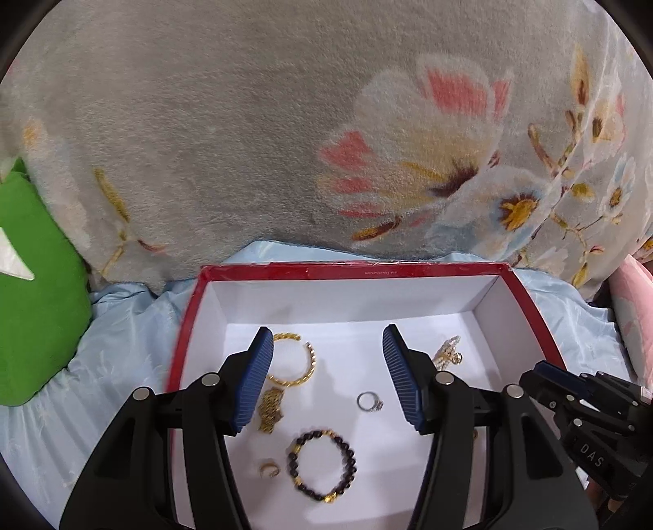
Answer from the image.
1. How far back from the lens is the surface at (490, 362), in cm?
~24.1 centimeters.
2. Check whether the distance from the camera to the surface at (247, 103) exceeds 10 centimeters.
Yes.
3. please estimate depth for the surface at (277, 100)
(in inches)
~6.2 inches.
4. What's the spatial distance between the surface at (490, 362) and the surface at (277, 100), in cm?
~34.8 centimeters.
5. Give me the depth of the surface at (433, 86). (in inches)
~5.8 inches.
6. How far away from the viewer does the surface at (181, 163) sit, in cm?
~18.1 centimeters.
